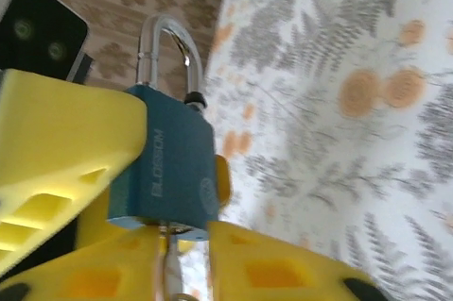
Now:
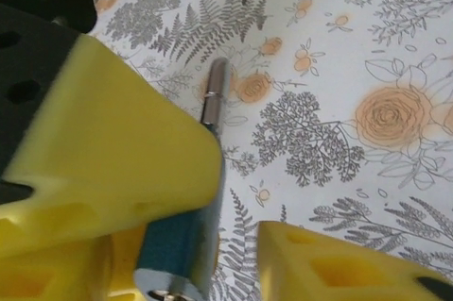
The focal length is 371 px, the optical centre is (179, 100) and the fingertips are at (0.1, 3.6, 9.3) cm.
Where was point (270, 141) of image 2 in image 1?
[443, 150]
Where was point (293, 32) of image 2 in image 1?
[435, 8]
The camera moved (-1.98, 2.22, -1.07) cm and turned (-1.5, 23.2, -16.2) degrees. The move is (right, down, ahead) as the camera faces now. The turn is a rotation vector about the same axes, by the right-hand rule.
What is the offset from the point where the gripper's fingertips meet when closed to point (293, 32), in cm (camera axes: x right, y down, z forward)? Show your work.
Same point in image 1: (435, 8)
Lens distortion: small
Without the rotation = (435, 8) rotated by (1.5, -23.2, 16.2) degrees = (269, 58)
Disparity in y = 58 − 32 = 26 px
Pixels from centre = 58 − 100 = -42 px
Depth = (focal length × move down − pixels from centre × move ahead) ÷ disparity = (371 × 2.22 − (-42) × (-1.07)) ÷ 26 = (823.62 − 44.94) ÷ 26 = 778.68 ÷ 26 = 29.9 cm
Right of the camera = (x − centre x) × depth ÷ focal length = (293 − 179) × 29.9 ÷ 371 = 9.2 cm
Down from the camera = (y − centre y) × depth ÷ focal length = (32 − 100) × 29.9 ÷ 371 = -5.5 cm
Offset = (right, down, depth) − fingertips = (9.2, -5.5, 29.9) − (0.1, 3.6, 9.3) = (9.1, -9.1, 20.6) cm
If I closed now, would that point be between the fingertips? no
